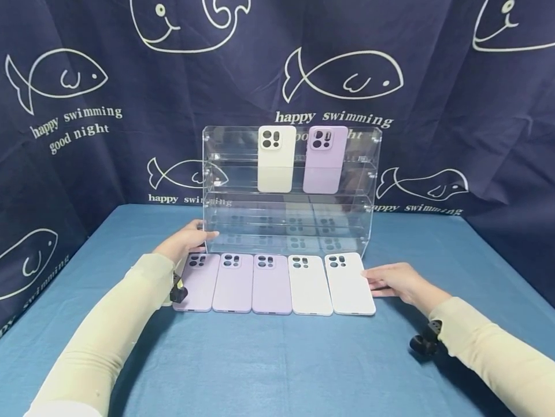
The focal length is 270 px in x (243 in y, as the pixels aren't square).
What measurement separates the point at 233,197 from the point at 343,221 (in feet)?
1.045

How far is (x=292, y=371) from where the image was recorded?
0.427 m

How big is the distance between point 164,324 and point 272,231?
13.29 inches

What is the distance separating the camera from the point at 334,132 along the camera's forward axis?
0.550 m

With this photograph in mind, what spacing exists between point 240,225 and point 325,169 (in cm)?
26.8

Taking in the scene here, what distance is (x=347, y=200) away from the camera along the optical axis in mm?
758

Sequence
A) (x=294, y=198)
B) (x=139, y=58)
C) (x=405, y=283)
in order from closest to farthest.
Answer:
(x=405, y=283) → (x=139, y=58) → (x=294, y=198)

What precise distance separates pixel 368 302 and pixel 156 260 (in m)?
0.392

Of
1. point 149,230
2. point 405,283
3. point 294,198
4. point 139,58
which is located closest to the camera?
point 405,283

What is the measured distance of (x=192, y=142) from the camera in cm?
67.2

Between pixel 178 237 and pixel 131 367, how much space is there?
0.796 feet

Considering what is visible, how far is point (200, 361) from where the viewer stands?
424 millimetres

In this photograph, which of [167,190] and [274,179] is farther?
[167,190]

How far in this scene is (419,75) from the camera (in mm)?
549

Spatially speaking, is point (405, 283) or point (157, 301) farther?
point (405, 283)

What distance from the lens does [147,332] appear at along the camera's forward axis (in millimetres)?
460

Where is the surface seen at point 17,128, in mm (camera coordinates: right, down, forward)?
(-471, -162, 438)

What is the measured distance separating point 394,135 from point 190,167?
50.6 cm

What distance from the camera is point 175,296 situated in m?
0.468

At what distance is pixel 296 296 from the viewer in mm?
541

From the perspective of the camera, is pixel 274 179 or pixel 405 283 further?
pixel 274 179

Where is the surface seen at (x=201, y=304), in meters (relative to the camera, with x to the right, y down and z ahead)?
(-0.145, 0.204, 0.506)

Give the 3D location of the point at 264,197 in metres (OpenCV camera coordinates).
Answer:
(-0.039, -0.036, 0.816)
